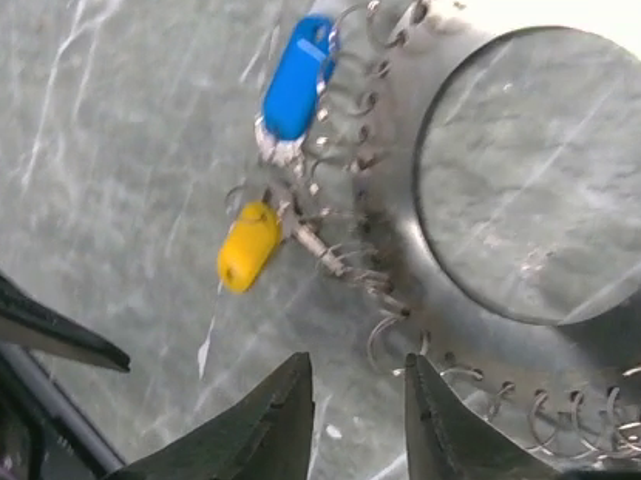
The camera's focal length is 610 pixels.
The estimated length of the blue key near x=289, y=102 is 48 mm.
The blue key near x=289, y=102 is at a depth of 230 mm.
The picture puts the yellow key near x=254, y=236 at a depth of 256 mm.
